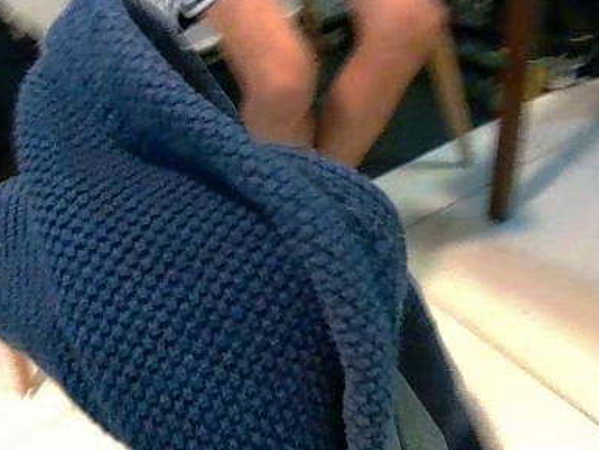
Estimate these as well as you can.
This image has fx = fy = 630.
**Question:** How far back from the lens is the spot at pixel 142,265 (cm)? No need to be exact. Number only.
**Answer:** 6

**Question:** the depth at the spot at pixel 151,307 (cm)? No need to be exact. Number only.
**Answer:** 6

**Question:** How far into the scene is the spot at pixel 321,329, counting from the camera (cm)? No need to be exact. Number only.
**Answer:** 6

